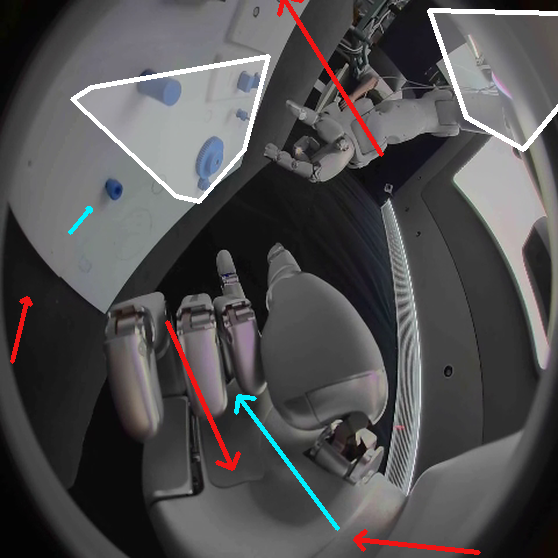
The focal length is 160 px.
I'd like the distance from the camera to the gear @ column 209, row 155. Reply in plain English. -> Somewhere near 20.2 centimetres.
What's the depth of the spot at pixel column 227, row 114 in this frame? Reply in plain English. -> Approximately 18.7 centimetres.
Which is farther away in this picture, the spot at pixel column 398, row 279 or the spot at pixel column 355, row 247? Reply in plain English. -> The farther one is the spot at pixel column 398, row 279.
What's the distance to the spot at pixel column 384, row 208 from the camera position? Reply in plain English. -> The spot at pixel column 384, row 208 sits about 258.5 centimetres away.
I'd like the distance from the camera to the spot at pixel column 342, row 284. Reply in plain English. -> Roughly 105.2 centimetres.
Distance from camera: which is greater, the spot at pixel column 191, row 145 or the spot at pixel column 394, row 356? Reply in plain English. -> The farther one is the spot at pixel column 394, row 356.
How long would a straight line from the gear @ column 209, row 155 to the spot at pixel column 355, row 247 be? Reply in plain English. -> They're about 143.5 centimetres apart.
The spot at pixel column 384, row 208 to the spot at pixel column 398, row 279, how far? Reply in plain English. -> ~160.7 centimetres
